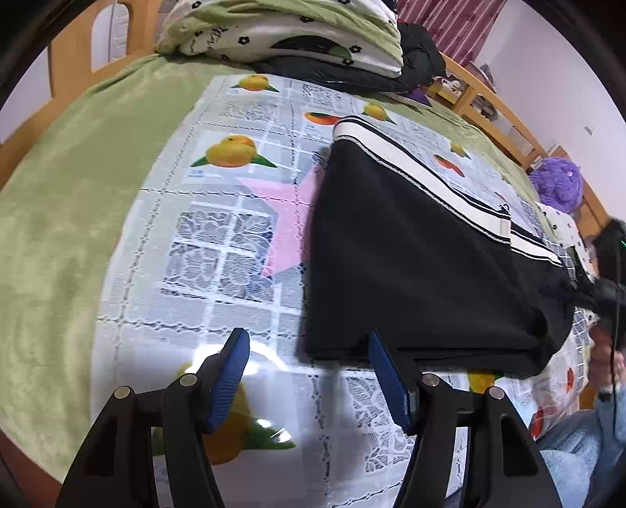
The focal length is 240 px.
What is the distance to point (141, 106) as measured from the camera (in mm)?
232

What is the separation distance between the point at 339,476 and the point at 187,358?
117 mm

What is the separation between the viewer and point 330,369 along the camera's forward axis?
0.473 feet

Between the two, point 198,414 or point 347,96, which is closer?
point 198,414

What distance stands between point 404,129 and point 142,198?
48.3cm

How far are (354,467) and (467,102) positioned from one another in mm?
1332

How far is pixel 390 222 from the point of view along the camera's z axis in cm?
18.8

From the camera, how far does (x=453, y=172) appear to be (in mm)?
366

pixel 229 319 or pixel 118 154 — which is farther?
pixel 118 154

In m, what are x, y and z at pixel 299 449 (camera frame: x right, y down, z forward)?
(-0.006, 0.103, 0.111)

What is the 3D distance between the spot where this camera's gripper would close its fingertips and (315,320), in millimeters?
12

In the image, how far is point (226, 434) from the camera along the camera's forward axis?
104mm

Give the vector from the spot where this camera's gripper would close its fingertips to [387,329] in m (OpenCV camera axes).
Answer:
(0.050, 0.002, 0.012)

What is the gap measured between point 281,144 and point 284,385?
24.8 cm

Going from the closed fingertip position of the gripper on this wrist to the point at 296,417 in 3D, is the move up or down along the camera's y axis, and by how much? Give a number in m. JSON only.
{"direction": "down", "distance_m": 0.050}

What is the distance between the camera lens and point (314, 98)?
0.359 meters

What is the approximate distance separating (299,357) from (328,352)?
0.071ft

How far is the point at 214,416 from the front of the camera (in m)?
0.063

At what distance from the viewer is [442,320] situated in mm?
157

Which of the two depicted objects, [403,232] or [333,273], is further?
[403,232]

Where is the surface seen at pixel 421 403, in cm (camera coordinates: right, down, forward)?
(3.8, 4.5, 6.7)

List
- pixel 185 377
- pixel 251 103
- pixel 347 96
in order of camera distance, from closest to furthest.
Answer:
pixel 185 377 → pixel 251 103 → pixel 347 96

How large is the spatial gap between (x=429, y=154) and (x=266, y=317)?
41.3 cm

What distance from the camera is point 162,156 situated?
0.194 m

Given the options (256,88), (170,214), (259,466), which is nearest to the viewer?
(259,466)

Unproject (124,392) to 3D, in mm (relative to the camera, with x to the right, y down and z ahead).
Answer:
(-67, 44, 59)

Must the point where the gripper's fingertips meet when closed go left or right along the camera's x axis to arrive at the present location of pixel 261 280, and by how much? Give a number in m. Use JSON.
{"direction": "left", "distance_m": 0.032}
